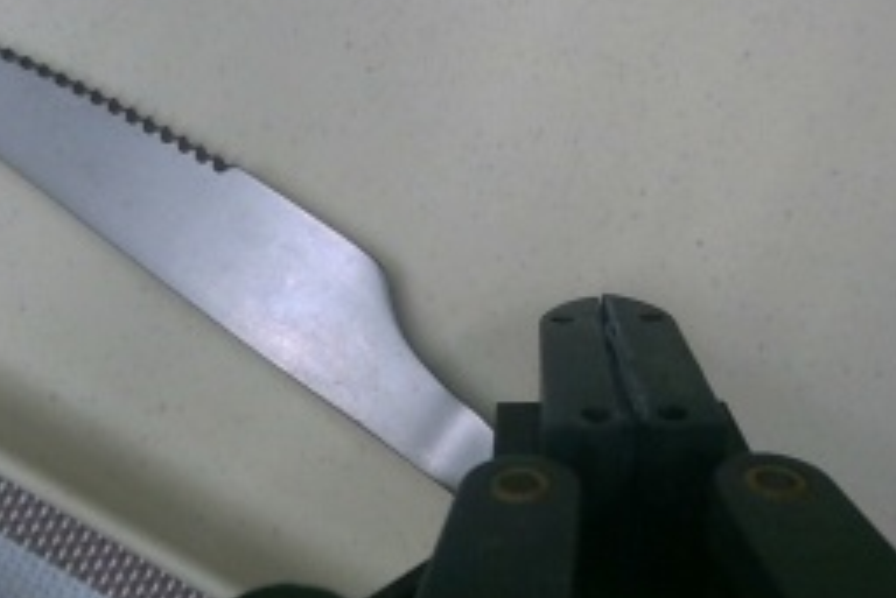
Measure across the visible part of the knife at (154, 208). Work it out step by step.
Actual size: about 2.0 cm
Edge pixels: (124, 249), (199, 148)
Apparent size = sqrt((199 - 124)^2 + (249 - 148)^2) = 126 px
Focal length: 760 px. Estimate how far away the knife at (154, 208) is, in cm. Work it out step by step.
Distance from the camera = focal length * actual size / apparent size = 760 * 2.0 / 126 = 12.1 cm
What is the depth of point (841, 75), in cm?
11.4
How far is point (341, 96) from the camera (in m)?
0.117
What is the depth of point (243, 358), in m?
0.118
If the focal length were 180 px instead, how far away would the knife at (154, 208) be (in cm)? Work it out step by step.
Distance from the camera = focal length * actual size / apparent size = 180 * 2.0 / 126 = 2.9 cm
